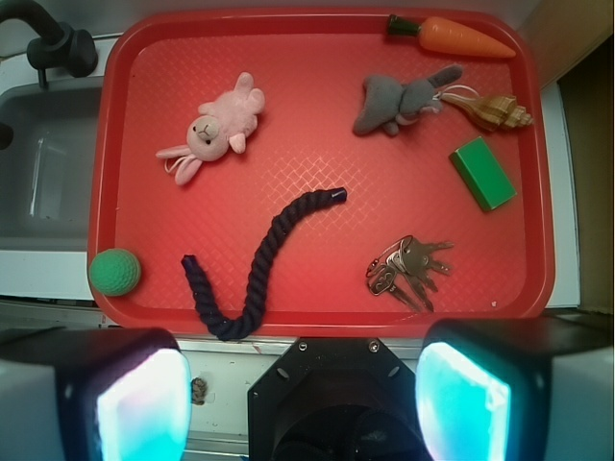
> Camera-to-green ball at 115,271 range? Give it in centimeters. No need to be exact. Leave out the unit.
27
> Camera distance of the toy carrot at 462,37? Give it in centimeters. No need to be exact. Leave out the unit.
29
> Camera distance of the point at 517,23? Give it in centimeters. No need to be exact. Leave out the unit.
29
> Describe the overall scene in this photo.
A red tray holds a scattered mix of small items, including plush toys, a toy carrot, a shell, a green block, a green ball, a dark rope and a bunch of keys. A grey sink with a dark tap is to the left of the tray. Parts of the gripper, with bright glowing areas, show along the bottom of the view.
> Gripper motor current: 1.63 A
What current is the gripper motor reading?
The gripper motor current reads 1.63 A.
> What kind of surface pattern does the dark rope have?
Twisted, spiralling strands
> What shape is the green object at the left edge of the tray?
It is round, like a ball.
